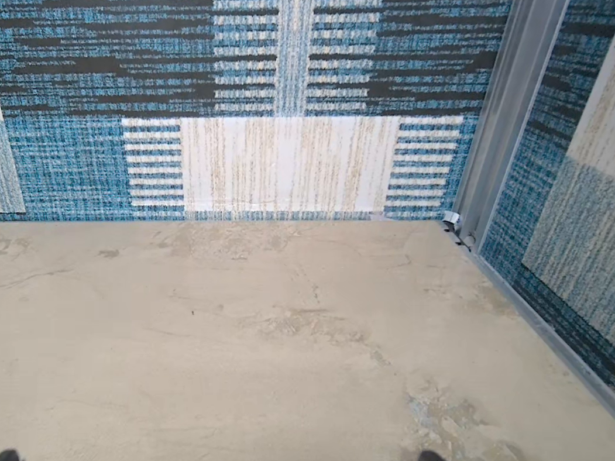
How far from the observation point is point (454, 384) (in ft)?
0.999

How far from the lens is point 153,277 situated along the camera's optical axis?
1.184 ft

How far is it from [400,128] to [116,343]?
1.267 ft

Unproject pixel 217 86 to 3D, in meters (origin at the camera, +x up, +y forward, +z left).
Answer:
(0.153, 0.449, 0.105)

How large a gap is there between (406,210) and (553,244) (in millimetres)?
157

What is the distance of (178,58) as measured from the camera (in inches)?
16.86

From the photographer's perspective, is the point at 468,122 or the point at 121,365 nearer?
the point at 121,365

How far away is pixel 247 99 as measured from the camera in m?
0.461

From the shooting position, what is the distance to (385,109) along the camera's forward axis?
19.38 inches

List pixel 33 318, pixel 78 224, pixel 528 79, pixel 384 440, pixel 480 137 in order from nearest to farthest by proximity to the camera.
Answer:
1. pixel 384 440
2. pixel 33 318
3. pixel 78 224
4. pixel 528 79
5. pixel 480 137

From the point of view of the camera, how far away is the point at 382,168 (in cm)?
52.2

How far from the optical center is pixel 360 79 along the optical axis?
474mm

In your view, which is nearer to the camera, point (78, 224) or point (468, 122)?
point (78, 224)

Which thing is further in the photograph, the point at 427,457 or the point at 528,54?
the point at 528,54

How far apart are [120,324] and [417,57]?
1.316 ft

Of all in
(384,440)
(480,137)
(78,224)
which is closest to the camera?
(384,440)

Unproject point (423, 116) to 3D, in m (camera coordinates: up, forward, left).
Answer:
(0.120, 0.503, -0.125)

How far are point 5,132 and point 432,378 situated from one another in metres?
0.511

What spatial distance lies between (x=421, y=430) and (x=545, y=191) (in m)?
0.289

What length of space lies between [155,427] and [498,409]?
226 mm

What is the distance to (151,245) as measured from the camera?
408 mm

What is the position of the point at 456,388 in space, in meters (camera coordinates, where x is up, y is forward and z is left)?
(-0.104, 0.301, -0.099)

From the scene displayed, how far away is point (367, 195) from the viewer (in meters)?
0.533
